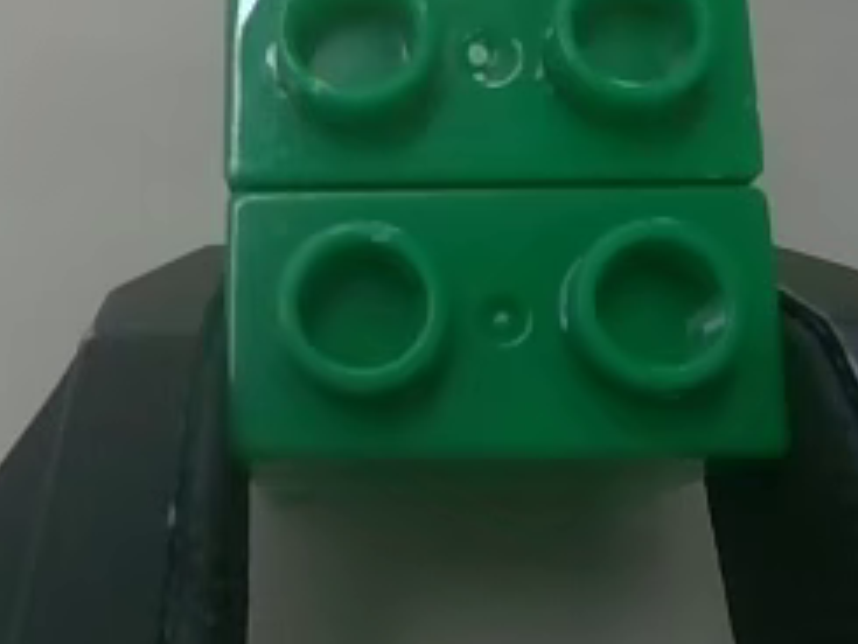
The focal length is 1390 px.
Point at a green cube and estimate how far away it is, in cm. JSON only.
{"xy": [474, 64], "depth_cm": 8.8}
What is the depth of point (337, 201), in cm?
8.5
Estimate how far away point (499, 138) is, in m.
0.087
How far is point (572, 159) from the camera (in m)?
0.086
